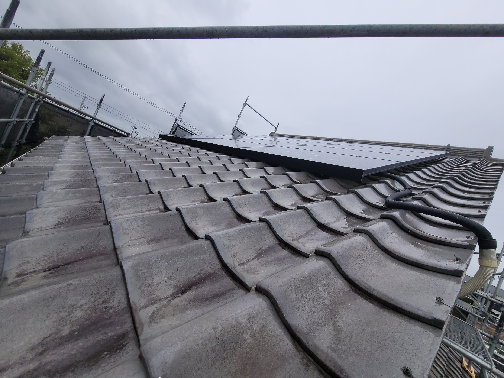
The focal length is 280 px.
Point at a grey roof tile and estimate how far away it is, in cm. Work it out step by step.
Pixel: (393, 280)
Opposite edges: (323, 245), (451, 309)
Apparent span = sqrt((451 - 323)^2 + (309 - 245)^2) = 143 px
Physical span: about 28.0 cm
Depth = focal length * physical span / apparent span = 280 * 28.0 / 143 = 54.8 cm
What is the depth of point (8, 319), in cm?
45.8
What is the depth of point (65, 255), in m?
0.60
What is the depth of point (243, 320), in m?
0.45
